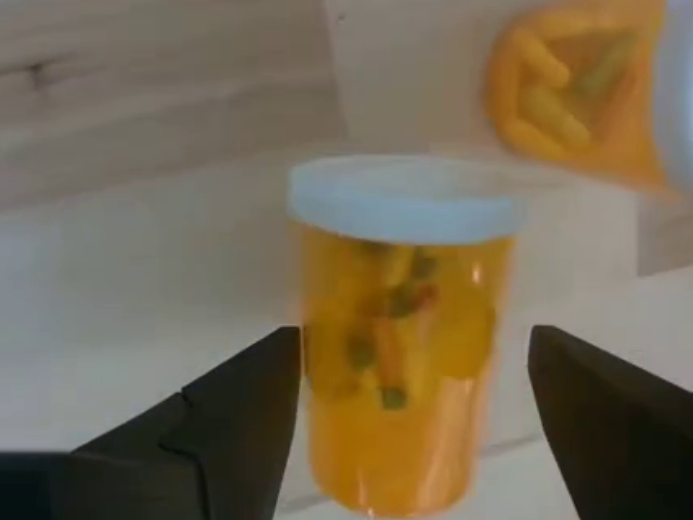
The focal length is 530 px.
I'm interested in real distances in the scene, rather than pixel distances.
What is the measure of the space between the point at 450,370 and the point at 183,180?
6.9cm

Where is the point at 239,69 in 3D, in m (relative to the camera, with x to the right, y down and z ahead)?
(-0.022, -0.040, 0.112)

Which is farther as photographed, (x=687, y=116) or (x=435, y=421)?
(x=435, y=421)

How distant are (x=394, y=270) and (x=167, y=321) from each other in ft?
0.196

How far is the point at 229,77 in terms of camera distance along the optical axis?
0.369 feet

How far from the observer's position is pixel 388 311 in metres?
0.098

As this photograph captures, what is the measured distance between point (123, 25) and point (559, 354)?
0.104 meters

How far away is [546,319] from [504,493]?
56mm

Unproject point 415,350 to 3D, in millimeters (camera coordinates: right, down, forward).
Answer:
(13, 17, 100)

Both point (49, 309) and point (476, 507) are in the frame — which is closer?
point (49, 309)

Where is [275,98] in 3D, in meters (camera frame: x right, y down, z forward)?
(-0.015, -0.035, 0.115)

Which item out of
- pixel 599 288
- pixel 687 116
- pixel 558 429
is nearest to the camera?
pixel 687 116

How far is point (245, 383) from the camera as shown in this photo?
0.078 m

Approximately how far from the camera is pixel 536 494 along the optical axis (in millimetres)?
161

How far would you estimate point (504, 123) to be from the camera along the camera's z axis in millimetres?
121

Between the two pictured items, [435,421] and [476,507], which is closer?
[435,421]

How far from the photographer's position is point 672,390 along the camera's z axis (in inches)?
2.88

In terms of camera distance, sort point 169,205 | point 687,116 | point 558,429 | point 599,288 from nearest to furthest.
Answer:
point 687,116
point 558,429
point 169,205
point 599,288

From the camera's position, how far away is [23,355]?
0.402 feet

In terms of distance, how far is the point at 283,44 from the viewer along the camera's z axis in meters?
0.112

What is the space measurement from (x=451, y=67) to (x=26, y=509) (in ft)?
0.369

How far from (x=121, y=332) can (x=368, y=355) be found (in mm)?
61

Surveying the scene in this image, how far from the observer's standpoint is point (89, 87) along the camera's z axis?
10.9cm
